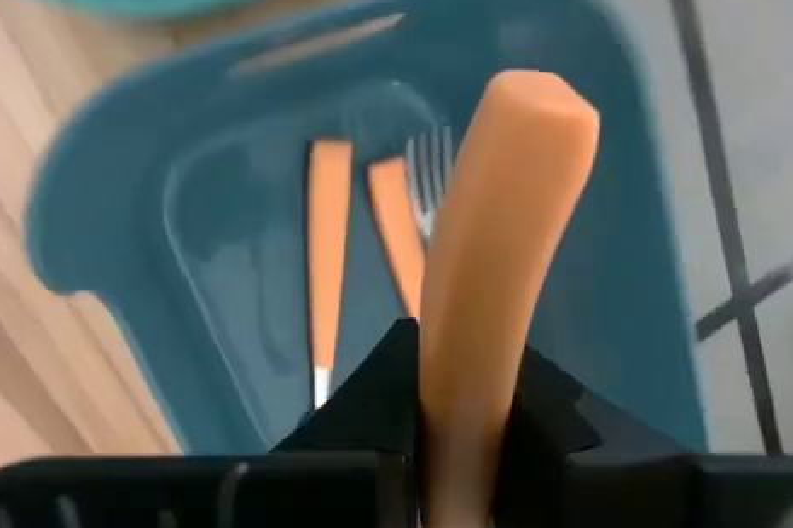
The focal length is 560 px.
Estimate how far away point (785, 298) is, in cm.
170.1
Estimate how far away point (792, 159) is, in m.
1.606
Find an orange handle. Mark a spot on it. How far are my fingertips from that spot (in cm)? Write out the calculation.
Where the fingertips would meet: pixel (451, 340), depth ~ 10.9 cm
Orange handle: pixel (526, 159), depth ~ 5.8 cm
Ahead = object depth - fingertip depth = 5.8 - 10.9 = -5.1 cm
Right of the fingertips ~ 0.3 cm
Down from the fingertips ~ -2.8 cm
Straight-line distance = sqrt(ahead**2 + right**2 + down**2) = sqrt((-5.1)**2 + 0.3**2 + (-2.8)**2) = 5.8 cm
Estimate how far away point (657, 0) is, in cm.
134.5
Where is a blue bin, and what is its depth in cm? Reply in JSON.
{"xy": [166, 213], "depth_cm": 24.3}
